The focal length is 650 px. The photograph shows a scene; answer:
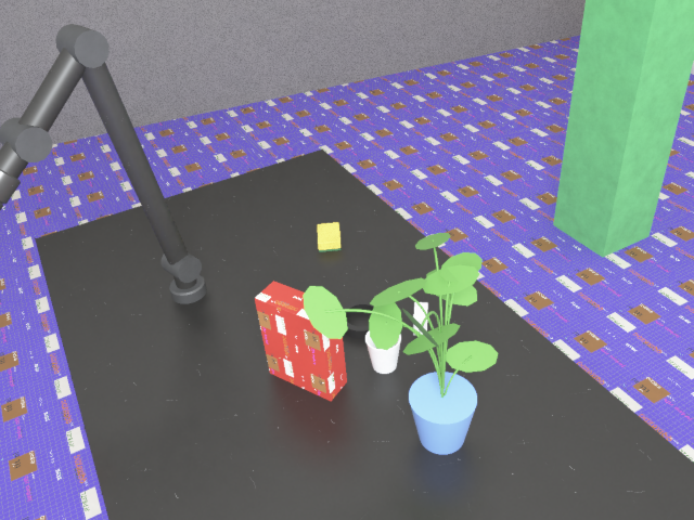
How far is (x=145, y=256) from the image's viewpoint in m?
1.759

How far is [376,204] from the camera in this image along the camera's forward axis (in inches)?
74.23

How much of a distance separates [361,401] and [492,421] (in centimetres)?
25.8

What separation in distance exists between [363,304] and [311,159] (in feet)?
2.572

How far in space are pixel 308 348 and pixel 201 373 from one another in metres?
0.293

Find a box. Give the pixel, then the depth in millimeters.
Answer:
(298, 343), 1253 millimeters

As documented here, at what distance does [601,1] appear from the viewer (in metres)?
2.419

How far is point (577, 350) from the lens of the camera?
244.8 centimetres

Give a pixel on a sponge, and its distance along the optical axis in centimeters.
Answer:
[329, 237], 171.3 centimeters

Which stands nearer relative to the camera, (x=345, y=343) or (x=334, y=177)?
(x=345, y=343)

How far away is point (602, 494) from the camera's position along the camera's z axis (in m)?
1.098

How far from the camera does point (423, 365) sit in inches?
53.71

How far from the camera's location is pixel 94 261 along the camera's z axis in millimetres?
1756

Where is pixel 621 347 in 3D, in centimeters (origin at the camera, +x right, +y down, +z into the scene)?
(103.9, 33.0, 244.5)

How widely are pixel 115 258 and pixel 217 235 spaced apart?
28.0cm

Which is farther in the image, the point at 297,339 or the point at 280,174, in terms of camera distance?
the point at 280,174

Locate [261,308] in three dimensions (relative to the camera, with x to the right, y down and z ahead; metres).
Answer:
(-0.165, 0.094, 1.256)

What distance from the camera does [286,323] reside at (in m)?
1.237

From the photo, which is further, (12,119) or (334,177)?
(334,177)
